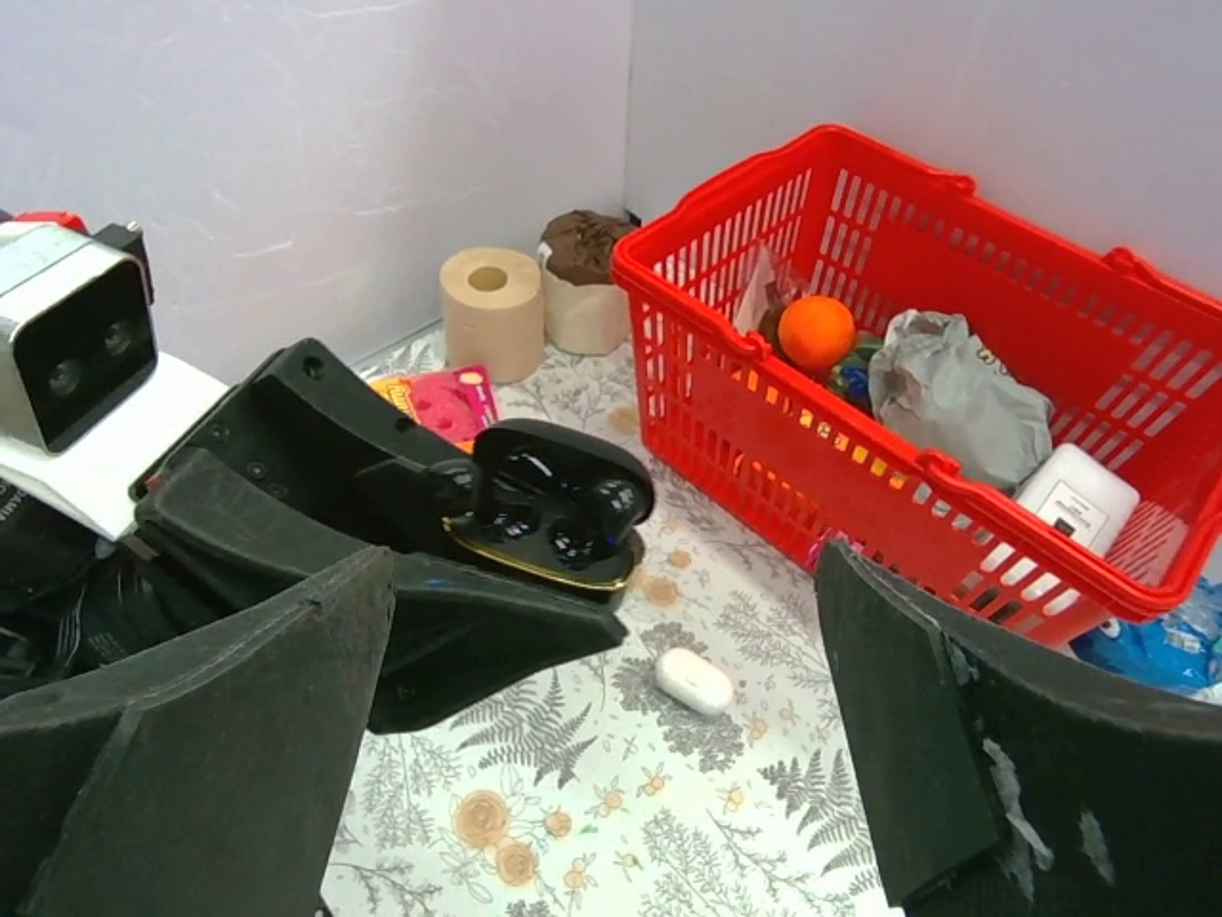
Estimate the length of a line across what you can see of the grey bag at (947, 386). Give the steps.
Real size ≈ 17.2 cm
Edge pixels: (884, 345), (1050, 455)
Size in pixels = √((1050 - 884)² + (455 - 345)²) = 199 px
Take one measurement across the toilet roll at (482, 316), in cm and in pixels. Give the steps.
Real size ≈ 10.2 cm
Edge pixels: (443, 316), (543, 316)
Size in pixels = 543 - 443 = 100 px
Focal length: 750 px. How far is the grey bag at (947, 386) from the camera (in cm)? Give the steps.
Depth = focal length · real size / size in pixels = 750 · 17.2 / 199 = 64.8 cm
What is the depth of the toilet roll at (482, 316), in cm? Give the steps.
Depth = focal length · real size / size in pixels = 750 · 10.2 / 100 = 76.5 cm
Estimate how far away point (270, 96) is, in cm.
64.1
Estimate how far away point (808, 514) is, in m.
0.630
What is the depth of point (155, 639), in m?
0.240
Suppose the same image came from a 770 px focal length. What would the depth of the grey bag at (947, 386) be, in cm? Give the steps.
Depth = focal length · real size / size in pixels = 770 · 17.2 / 199 = 66.6 cm
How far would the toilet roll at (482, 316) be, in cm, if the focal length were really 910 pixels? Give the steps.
Depth = focal length · real size / size in pixels = 910 · 10.2 / 100 = 92.8 cm
